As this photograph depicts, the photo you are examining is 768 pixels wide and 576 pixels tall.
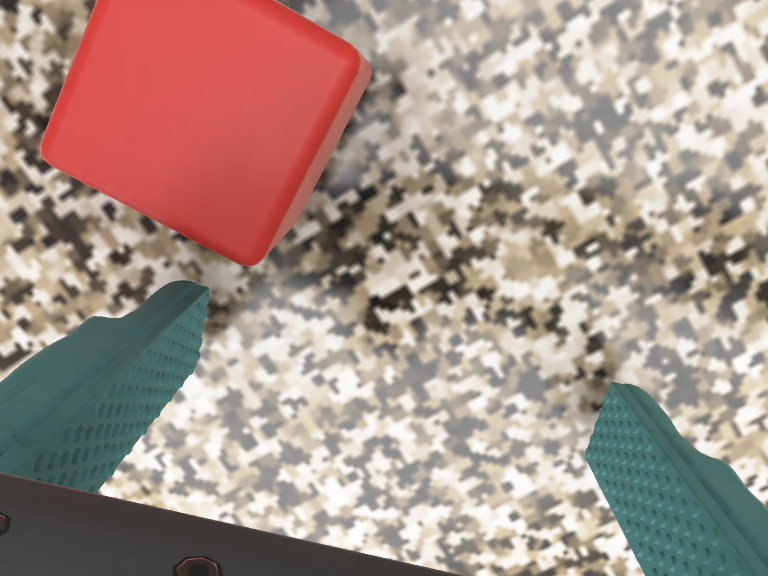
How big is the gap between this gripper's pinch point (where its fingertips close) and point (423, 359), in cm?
1.3

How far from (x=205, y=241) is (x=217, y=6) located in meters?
0.045

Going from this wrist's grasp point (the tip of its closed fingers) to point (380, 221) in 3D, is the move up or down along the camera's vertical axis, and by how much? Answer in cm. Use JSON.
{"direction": "up", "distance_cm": 4.2}

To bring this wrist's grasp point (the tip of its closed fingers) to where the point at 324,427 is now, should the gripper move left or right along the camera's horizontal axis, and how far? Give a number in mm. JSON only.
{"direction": "left", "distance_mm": 23}

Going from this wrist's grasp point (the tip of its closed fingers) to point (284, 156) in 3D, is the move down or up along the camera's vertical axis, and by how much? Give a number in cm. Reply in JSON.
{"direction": "up", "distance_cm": 4.9}

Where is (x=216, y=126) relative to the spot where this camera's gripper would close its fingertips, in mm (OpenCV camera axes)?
(-37, -55, -54)

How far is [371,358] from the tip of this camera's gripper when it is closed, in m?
0.014

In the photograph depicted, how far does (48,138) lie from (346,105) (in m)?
0.060

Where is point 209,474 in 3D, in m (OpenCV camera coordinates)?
(-0.054, 0.058, 0.207)

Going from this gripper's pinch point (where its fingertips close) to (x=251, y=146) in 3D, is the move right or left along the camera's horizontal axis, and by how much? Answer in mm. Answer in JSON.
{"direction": "left", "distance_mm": 31}

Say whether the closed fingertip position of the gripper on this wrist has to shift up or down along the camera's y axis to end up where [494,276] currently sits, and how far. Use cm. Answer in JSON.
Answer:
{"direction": "up", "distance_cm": 2.7}

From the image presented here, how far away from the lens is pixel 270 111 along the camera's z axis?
0.129 m

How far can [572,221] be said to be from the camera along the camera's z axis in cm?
18.3

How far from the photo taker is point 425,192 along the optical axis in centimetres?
18.2

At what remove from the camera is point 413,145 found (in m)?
0.179

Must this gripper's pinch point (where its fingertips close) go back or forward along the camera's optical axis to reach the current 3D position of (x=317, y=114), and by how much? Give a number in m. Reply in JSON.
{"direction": "back", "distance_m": 0.055}

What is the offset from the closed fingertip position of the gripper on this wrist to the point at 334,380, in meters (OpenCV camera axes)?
(-0.020, 0.004, 0.013)

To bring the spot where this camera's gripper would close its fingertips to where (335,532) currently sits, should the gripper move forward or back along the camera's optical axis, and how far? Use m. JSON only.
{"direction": "forward", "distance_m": 0.027}

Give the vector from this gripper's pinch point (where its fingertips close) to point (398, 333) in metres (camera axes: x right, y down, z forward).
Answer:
(-0.001, -0.010, 0.009)

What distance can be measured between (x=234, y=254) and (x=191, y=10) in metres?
0.047
